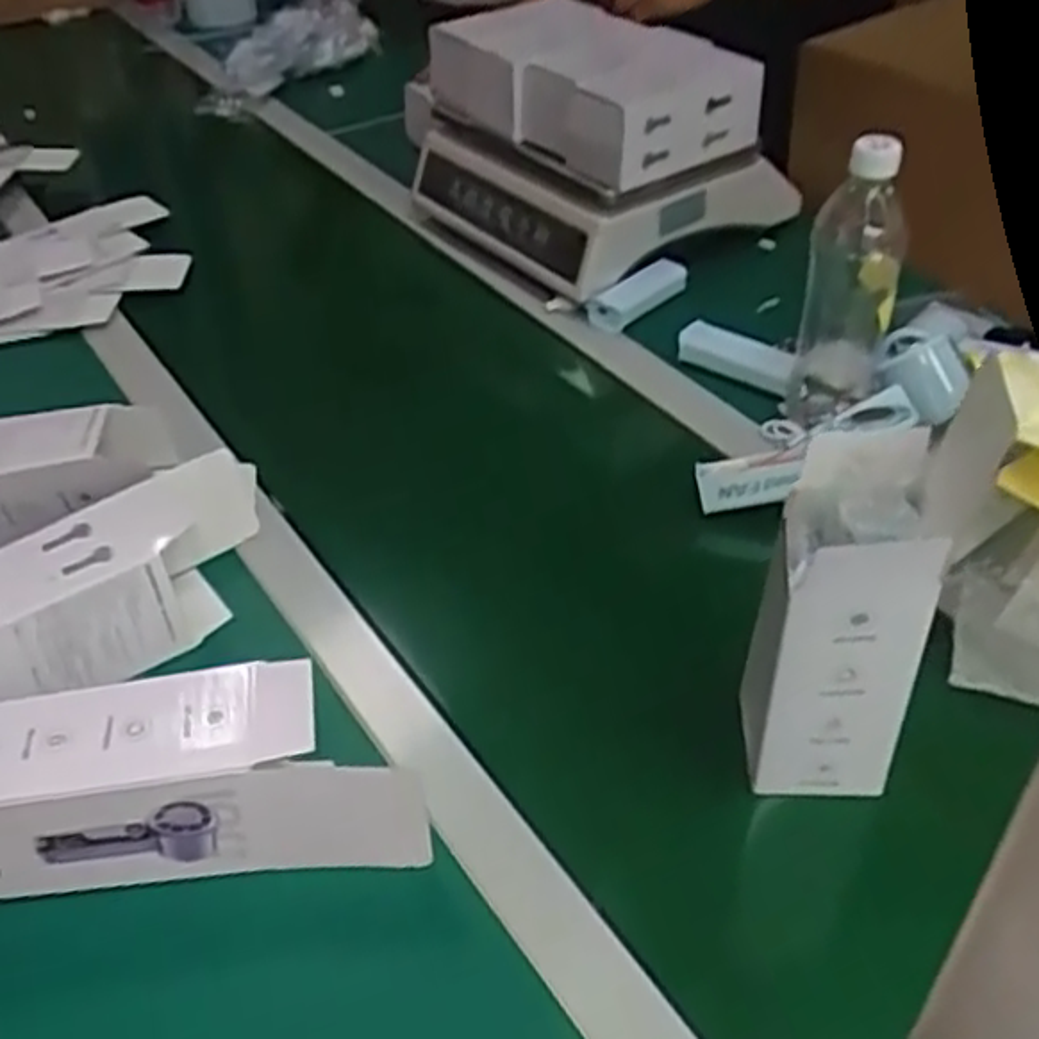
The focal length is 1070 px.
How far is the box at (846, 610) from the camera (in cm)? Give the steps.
Edges: (897, 427), (800, 796)
Real size ≈ 19.9 cm
Apparent size = √((897 − 800)² + (796 − 427)²) = 382 px
Distance = focal length × real size ÷ apparent size = 1070 × 19.9 ÷ 382 = 55.7 cm
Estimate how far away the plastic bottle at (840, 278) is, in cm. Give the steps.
Edges: (869, 132), (824, 421)
Real size ≈ 21.8 cm
Apparent size = √((869 − 824)² + (421 − 132)²) = 292 px
Distance = focal length × real size ÷ apparent size = 1070 × 21.8 ÷ 292 = 79.9 cm
